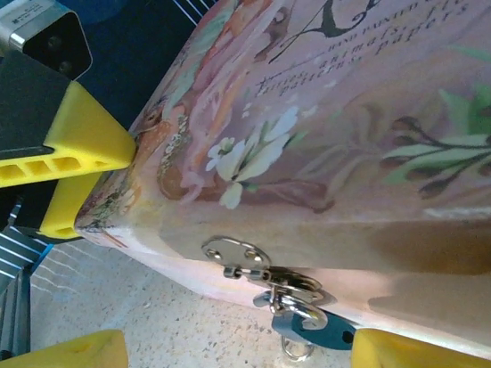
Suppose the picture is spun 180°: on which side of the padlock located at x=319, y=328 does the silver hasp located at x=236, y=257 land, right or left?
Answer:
Right
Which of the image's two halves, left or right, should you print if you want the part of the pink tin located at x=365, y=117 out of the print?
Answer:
Left
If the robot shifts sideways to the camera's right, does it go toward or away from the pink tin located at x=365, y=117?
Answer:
Toward
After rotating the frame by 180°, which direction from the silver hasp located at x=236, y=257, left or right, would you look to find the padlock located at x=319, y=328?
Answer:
Left
